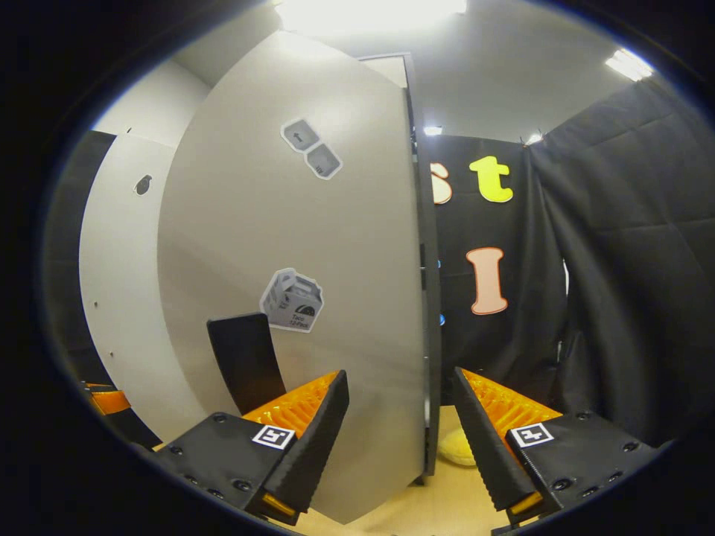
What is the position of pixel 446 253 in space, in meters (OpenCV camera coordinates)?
(0.341, -0.065, 0.863)

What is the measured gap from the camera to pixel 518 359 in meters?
0.774

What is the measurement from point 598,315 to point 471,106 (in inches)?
56.11

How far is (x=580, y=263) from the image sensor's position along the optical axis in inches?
22.96

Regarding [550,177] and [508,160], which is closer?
[550,177]

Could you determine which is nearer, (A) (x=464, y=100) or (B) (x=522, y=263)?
(B) (x=522, y=263)

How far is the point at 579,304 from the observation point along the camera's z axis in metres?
0.581

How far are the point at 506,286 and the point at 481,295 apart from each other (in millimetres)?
128

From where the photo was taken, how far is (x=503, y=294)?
82.4cm

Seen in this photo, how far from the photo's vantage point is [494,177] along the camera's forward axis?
899 millimetres

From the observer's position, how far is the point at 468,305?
2.714ft

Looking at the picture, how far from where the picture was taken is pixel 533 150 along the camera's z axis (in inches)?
32.44

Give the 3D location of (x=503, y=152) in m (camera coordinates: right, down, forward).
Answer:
(0.715, -0.693, 0.915)

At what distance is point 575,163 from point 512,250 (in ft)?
1.760

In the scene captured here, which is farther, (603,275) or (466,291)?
(466,291)

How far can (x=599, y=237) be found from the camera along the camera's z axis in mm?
477

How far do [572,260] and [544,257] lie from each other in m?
0.142

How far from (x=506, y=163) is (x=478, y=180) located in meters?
0.237

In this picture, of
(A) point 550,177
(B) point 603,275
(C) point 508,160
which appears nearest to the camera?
(B) point 603,275

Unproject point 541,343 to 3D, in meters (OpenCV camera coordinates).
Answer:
(0.738, 0.358, 0.708)

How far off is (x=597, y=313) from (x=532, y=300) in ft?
1.057

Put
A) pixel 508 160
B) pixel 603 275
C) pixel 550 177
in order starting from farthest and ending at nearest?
1. pixel 508 160
2. pixel 550 177
3. pixel 603 275

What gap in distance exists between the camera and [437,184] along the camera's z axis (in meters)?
0.919
